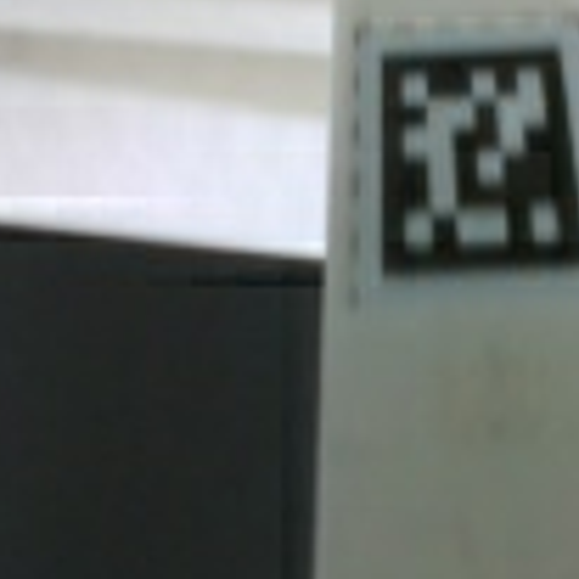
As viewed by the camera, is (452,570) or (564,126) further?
(564,126)

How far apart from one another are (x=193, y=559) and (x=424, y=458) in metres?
0.20

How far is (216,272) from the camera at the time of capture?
8.73 inches

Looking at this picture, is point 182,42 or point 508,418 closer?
point 508,418

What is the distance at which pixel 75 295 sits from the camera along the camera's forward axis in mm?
226

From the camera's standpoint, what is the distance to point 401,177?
8.9 centimetres

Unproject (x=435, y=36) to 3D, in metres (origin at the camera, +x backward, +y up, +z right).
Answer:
(-0.098, 0.016, 0.016)

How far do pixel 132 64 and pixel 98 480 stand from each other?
0.10 m

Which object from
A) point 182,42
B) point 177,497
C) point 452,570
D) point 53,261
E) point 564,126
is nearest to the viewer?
point 452,570

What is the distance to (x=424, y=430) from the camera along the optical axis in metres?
0.08

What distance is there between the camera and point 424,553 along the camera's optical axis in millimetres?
71

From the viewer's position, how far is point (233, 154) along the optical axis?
17.2 cm

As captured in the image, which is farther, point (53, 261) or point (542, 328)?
point (53, 261)

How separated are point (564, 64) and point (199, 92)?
0.289 ft

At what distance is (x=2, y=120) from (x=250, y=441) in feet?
0.30

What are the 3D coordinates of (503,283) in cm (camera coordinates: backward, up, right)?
(-8.2, 0.0, 2.0)

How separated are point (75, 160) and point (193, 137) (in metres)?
0.02

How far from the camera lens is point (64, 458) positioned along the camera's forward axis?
0.25 meters

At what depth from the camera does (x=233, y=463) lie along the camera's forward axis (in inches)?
9.79

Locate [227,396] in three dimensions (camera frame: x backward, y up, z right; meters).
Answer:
(-0.238, -0.016, -0.016)

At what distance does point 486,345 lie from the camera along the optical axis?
79mm

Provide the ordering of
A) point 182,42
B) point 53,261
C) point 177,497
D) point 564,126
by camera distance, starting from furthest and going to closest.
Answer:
1. point 177,497
2. point 53,261
3. point 182,42
4. point 564,126
